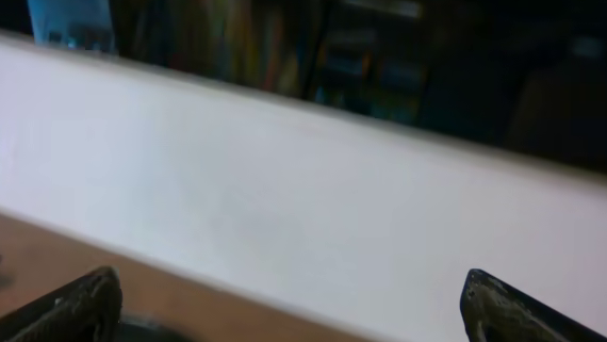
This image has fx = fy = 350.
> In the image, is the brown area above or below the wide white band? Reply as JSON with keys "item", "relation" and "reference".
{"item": "brown area", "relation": "below", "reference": "wide white band"}
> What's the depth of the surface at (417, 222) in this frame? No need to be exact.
614 mm
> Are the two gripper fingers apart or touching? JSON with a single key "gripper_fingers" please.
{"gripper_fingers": "apart"}
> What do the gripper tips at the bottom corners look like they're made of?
They look like black ridged rubber or plastic.
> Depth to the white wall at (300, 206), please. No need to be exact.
636 mm
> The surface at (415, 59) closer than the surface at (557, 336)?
No
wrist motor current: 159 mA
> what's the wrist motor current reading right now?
159 mA
